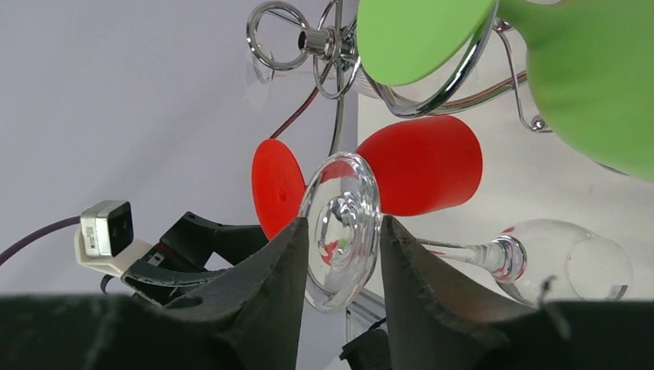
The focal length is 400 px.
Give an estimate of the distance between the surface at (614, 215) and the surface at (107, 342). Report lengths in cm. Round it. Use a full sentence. From the surface at (614, 215) to the surface at (107, 342) it is 46 centimeters.
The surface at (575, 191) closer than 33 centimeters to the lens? No
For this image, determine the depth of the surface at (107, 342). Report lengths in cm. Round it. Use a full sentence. Along the camera's viewing axis, the surface at (107, 342) is 3 centimeters out.
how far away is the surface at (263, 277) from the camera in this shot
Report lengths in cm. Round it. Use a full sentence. The surface at (263, 277) is at a depth of 9 centimeters.
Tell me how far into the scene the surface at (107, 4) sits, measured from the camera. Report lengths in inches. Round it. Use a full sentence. The surface at (107, 4) sits 28 inches from the camera.
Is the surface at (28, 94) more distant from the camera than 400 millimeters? Yes
